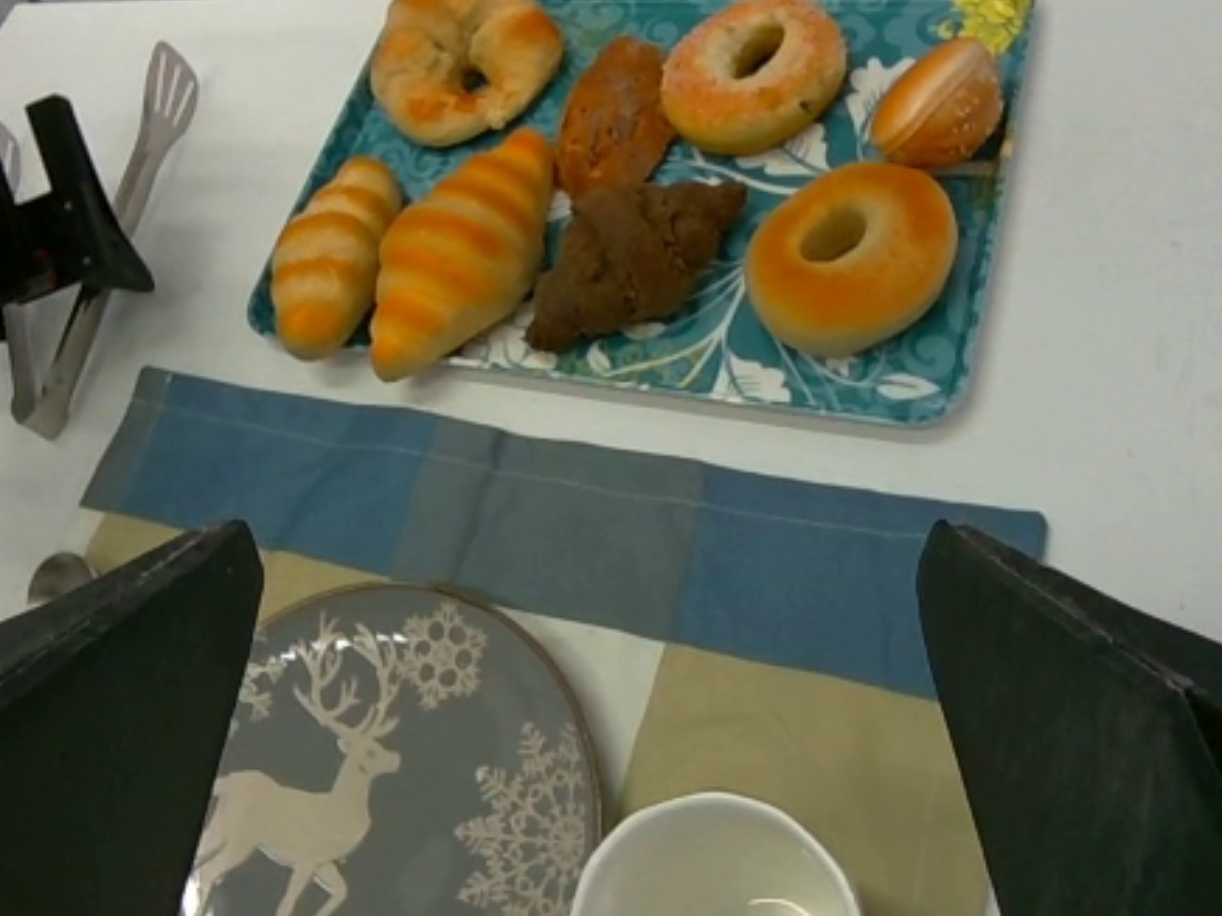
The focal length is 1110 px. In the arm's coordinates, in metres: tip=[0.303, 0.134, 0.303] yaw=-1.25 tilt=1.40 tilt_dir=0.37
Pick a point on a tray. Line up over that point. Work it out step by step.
Tray: at (717, 352)
Going straight down, the gripper lands at: (834, 858)
Gap right in the image ~ -0.028 m
Gap up in the image ~ 0.220 m
Image right, in the arm's axes = (cos(yaw), sin(yaw)) = (cos(-1.25), sin(-1.25)) = (0.315, -0.949)
Image up, in the arm's axes = (-sin(yaw), cos(yaw)) = (0.949, 0.315)
Move = gap right * image right + gap up * image up = -0.028 * (0.315, -0.949) + 0.220 * (0.949, 0.315) = (0.200, 0.096) m
New position = tip + move = (0.303, 0.134) + (0.200, 0.096) = (0.503, 0.230) m
Length of the move = sqrt(0.200**2 + 0.096**2) = 0.222 m
Lined up to begin with (within 0.02 m)? 0.222 >= 0.02, so no
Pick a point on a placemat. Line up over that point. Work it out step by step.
Placemat: at (731, 625)
Going straight down, the gripper lands at: (834, 858)
Gap right in the image ~ -0.031 m
Gap up in the image ~ 0.090 m
Image right, in the arm's axes = (cos(yaw), sin(yaw)) = (cos(-1.25), sin(-1.25)) = (0.315, -0.949)
Image up, in the arm's axes = (-sin(yaw), cos(yaw)) = (0.949, 0.315)
Move = gap right * image right + gap up * image up = -0.031 * (0.315, -0.949) + 0.090 * (0.949, 0.315) = (0.076, 0.058) m
New position = tip + move = (0.303, 0.134) + (0.076, 0.058) = (0.379, 0.192) m
Length of the move = sqrt(0.076**2 + 0.058**2) = 0.096 m
Lined up to begin with (within 0.02 m)? 0.096 >= 0.02, so no
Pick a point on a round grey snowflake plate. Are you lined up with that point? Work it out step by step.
Round grey snowflake plate: at (405, 813)
Going straight down, the gripper lands at: (834, 858)
Gap right in the image ~ -0.168 m
Gap up in the image ~ 0.024 m
Image right, in the arm's axes = (cos(yaw), sin(yaw)) = (cos(-1.25), sin(-1.25)) = (0.315, -0.949)
Image up, in the arm's axes = (-sin(yaw), cos(yaw)) = (0.949, 0.315)
Move = gap right * image right + gap up * image up = -0.168 * (0.315, -0.949) + 0.024 * (0.949, 0.315) = (-0.030, 0.167) m
New position = tip + move = (0.303, 0.134) + (-0.030, 0.167) = (0.273, 0.301) m
Length of the move = sqrt((-0.030)**2 + 0.167**2) = 0.170 m
Lined up (within 0.02 m)? 0.170 >= 0.02, so no
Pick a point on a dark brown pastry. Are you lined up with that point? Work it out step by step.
Dark brown pastry: at (636, 245)
Going straight down, the gripper lands at: (834, 858)
Gap right in the image ~ -0.053 m
Gap up in the image ~ 0.252 m
Image right, in the arm's axes = (cos(yaw), sin(yaw)) = (cos(-1.25), sin(-1.25)) = (0.315, -0.949)
Image up, in the arm's axes = (-sin(yaw), cos(yaw)) = (0.949, 0.315)
Move = gap right * image right + gap up * image up = -0.053 * (0.315, -0.949) + 0.252 * (0.949, 0.315) = (0.222, 0.130) m
New position = tip + move = (0.303, 0.134) + (0.222, 0.130) = (0.525, 0.264) m
Length of the move = sqrt(0.222**2 + 0.130**2) = 0.257 m
Lined up (within 0.02 m)? 0.257 >= 0.02, so no
